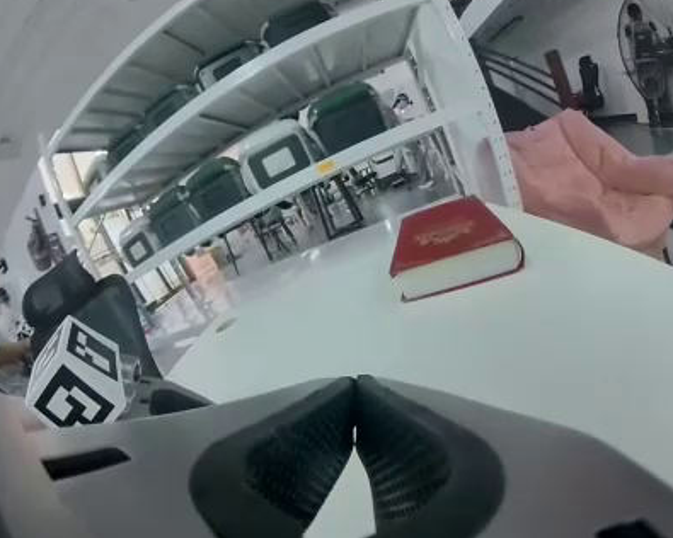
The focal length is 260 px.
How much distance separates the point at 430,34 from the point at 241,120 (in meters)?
0.986

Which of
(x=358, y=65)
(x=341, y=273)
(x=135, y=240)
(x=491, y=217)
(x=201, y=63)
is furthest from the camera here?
(x=135, y=240)

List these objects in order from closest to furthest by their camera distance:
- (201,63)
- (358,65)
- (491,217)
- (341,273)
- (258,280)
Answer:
(491,217), (341,273), (201,63), (358,65), (258,280)

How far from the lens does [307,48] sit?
0.718m

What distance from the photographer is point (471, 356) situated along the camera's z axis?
232 mm

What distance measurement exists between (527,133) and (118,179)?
6.929 ft

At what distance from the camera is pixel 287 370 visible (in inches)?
14.01

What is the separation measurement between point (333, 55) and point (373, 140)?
1.639ft

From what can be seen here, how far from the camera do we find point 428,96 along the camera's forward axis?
121.3 centimetres

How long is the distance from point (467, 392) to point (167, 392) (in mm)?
323

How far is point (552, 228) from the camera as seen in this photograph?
34.6cm

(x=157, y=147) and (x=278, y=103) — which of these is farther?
(x=278, y=103)

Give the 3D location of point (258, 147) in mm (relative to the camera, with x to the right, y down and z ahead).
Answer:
(-330, -501, 989)

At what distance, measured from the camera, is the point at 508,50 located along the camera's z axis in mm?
3495

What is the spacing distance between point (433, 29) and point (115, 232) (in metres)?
6.515

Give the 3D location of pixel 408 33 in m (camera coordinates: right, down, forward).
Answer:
(0.312, -1.067, 0.883)

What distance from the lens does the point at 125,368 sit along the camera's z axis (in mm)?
228

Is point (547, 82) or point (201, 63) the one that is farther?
point (547, 82)

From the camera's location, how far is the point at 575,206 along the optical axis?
2.560 ft

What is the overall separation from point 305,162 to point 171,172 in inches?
39.57

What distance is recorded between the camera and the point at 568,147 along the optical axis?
1.016m

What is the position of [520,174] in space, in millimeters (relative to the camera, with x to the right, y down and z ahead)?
(919, -467, 1068)

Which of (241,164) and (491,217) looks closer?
(491,217)
